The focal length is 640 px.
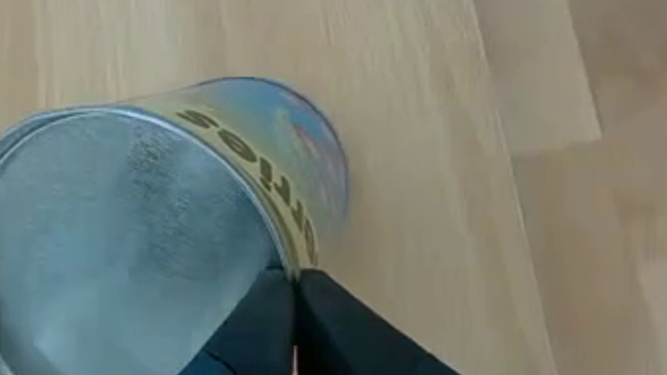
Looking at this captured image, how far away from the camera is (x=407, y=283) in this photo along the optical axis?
0.222m

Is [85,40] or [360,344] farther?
[85,40]

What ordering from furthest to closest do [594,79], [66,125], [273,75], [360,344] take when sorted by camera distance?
[594,79]
[273,75]
[66,125]
[360,344]

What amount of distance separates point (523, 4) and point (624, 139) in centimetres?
6.5

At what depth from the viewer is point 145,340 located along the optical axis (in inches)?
4.83

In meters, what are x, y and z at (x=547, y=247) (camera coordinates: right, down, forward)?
(0.080, 0.023, 0.259)

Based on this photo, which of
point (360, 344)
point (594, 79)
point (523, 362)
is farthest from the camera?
point (594, 79)

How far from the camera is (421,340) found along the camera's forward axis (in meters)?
0.219

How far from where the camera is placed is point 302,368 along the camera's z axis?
91 millimetres

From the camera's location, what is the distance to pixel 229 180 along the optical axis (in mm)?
116

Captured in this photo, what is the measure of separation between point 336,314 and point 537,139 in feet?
0.645

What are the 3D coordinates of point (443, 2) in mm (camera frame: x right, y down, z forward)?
(37, -64, 230)

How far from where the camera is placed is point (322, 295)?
3.70 inches

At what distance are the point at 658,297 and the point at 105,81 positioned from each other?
223 millimetres

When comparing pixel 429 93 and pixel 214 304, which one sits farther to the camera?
pixel 429 93

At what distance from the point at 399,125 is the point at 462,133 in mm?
21

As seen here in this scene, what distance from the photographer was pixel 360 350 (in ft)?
0.250

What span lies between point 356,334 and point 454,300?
0.144 metres

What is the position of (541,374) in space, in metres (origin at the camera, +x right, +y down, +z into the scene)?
(0.064, 0.059, 0.213)

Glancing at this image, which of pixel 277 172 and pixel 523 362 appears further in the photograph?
pixel 523 362

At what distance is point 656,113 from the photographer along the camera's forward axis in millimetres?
259

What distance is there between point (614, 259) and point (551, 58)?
0.080m

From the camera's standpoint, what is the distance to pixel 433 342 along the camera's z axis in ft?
0.718
